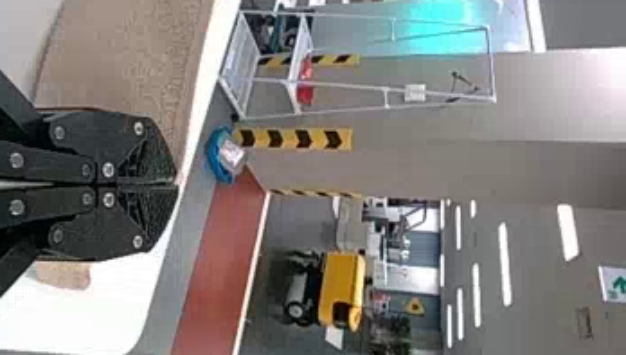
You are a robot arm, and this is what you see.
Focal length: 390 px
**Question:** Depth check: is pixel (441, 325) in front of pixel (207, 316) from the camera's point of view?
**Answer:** Nope.

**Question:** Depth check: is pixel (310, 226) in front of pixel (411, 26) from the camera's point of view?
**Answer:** Nope.

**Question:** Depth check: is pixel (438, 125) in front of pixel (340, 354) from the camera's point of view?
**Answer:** Yep.

